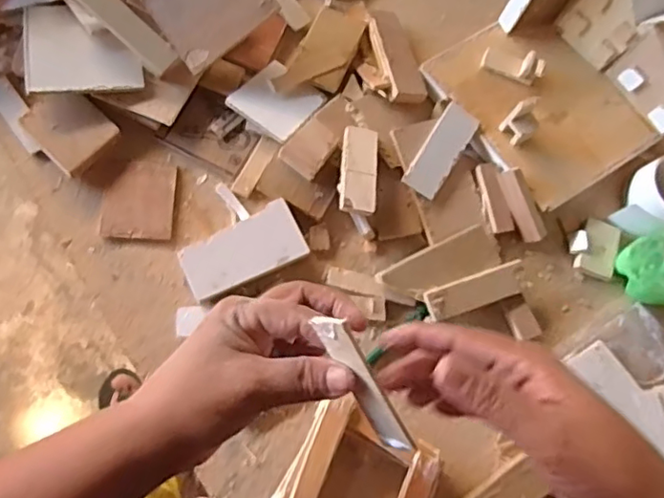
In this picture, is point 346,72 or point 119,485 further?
point 346,72

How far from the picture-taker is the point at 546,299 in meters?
0.542

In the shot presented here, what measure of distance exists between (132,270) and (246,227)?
4.13 inches

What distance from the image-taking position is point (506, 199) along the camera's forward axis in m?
0.539

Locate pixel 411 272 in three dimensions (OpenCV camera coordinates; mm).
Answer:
(61, 17, 500)

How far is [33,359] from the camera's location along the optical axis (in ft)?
3.956

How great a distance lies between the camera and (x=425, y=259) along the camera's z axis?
507 millimetres

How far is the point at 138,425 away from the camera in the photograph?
0.310m

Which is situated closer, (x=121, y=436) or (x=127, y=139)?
(x=121, y=436)

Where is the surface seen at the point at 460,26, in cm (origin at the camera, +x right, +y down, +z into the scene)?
(13.0, -23.0, 60.1)

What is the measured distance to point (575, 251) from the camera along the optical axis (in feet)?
1.804

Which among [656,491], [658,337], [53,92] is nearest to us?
[656,491]

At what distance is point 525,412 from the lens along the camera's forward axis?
0.305 m

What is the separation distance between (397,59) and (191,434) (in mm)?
390

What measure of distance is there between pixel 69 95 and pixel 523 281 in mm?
424

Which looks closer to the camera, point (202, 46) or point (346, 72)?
point (202, 46)

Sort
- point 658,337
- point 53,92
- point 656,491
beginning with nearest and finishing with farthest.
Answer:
1. point 656,491
2. point 53,92
3. point 658,337

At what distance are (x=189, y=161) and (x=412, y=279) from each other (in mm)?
218

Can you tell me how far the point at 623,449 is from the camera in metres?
0.303

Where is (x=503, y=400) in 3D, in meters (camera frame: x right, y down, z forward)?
(0.078, 0.070, 0.307)

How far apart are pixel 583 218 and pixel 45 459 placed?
47.3 cm

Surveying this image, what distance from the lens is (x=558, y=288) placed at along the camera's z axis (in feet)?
1.782

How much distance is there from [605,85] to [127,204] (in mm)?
457
